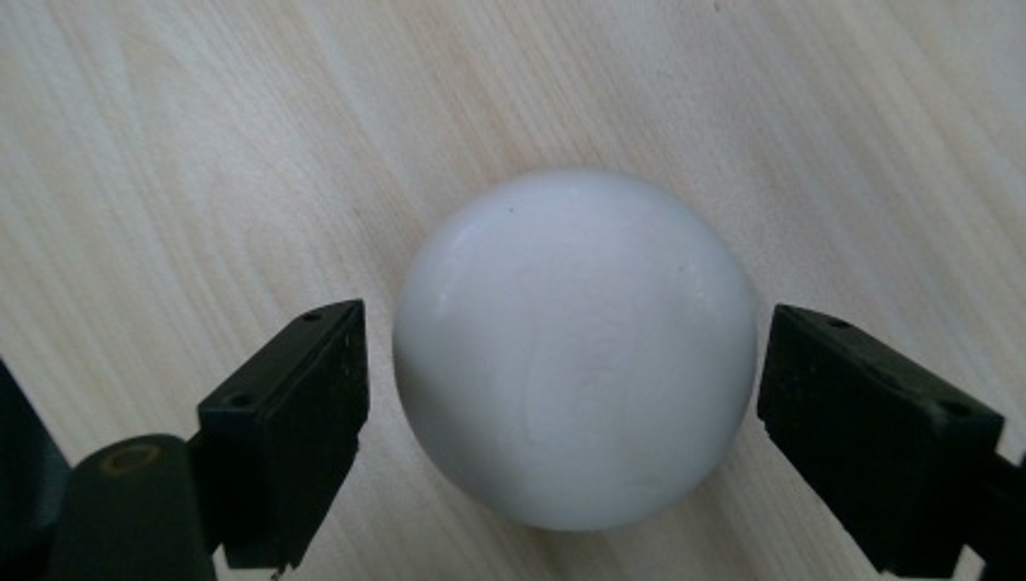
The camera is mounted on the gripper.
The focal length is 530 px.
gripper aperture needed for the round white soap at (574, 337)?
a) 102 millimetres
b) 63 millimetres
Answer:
b)
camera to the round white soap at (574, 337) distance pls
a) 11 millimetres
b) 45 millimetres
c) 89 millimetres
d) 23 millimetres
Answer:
c)
